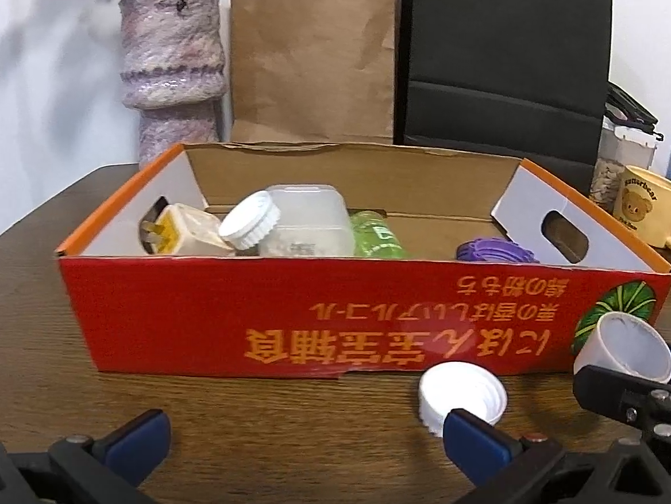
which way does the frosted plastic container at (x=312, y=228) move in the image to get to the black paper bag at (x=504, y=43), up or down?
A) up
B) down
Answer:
A)
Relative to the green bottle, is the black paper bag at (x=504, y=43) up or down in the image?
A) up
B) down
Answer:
A)
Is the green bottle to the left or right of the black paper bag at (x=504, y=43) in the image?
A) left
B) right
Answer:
A)
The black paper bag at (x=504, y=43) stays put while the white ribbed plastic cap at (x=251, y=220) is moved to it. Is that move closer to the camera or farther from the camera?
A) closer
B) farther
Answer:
B)
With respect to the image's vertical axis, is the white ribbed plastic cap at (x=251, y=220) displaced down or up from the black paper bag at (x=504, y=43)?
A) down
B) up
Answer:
A)
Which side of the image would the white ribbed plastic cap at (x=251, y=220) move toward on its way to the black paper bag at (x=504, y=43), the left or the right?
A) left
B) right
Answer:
B)
